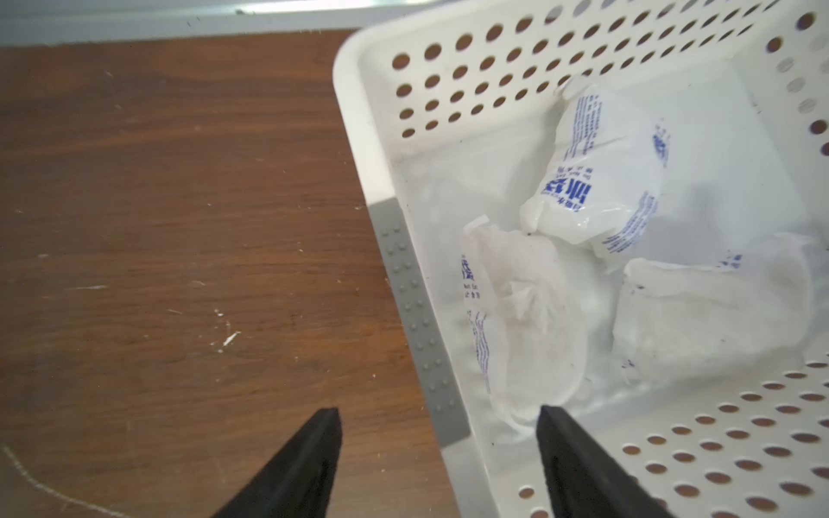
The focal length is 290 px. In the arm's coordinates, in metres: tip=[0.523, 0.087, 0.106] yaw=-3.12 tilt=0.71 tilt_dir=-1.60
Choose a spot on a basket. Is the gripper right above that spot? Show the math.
Basket: pixel (447, 78)
Spot straight below the gripper: (438, 428)
Error right in the picture ≈ 0.007 m
Error up in the picture ≈ 0.154 m
Picture right, in the arm's axes = (cos(yaw), sin(yaw)) = (cos(-3.12), sin(-3.12)) = (-1.000, -0.022)
Picture up, in the arm's axes = (-sin(yaw), cos(yaw)) = (0.022, -1.000)
Move = error right × picture right + error up × picture up = 0.007 × (-1.000, -0.022) + 0.154 × (0.022, -1.000) = (-0.004, -0.154) m
Target = tip + move = (0.523, 0.087) + (-0.004, -0.154) = (0.519, -0.067) m
Distance to move = √((-0.004)² + (-0.154)²) = 0.154 m
Lined up (within 0.02 m)? 0.154 ≥ 0.02, so no
